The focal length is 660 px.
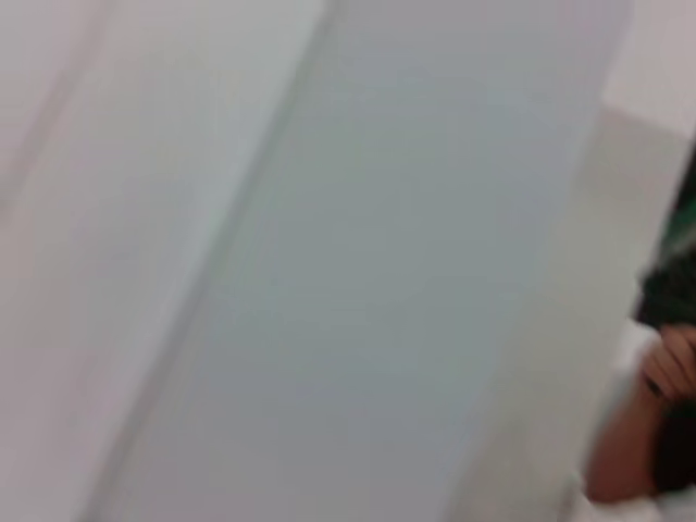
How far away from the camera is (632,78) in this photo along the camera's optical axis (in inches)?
68.36

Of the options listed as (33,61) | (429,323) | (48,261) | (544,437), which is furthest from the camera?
(544,437)

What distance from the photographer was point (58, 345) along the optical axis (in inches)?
22.94

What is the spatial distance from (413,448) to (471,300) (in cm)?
18.8

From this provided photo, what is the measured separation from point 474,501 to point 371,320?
832mm

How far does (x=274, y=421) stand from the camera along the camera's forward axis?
0.79 m

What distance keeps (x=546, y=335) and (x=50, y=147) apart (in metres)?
1.30

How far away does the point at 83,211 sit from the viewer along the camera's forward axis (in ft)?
1.79

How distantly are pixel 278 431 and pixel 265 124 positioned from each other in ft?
1.22

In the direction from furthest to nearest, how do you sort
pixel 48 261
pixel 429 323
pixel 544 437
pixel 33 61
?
pixel 544 437 > pixel 429 323 > pixel 48 261 > pixel 33 61

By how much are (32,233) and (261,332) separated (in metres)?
0.36

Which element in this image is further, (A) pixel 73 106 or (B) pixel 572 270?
(B) pixel 572 270

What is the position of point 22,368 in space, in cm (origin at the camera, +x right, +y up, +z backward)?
(-26.1, -8.6, -54.9)

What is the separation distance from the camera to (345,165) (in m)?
0.86

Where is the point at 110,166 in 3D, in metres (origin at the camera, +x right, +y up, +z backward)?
(-0.193, 0.081, -0.558)

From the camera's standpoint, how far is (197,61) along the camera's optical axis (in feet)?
2.04

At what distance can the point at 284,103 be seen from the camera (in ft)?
2.76

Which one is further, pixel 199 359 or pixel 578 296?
pixel 578 296

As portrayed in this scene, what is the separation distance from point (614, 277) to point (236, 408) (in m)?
1.12

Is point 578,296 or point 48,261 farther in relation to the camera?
point 578,296

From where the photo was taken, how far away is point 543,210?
2.707 feet

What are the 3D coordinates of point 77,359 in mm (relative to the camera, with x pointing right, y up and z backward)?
(-242, -88, -615)

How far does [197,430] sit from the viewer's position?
795 millimetres
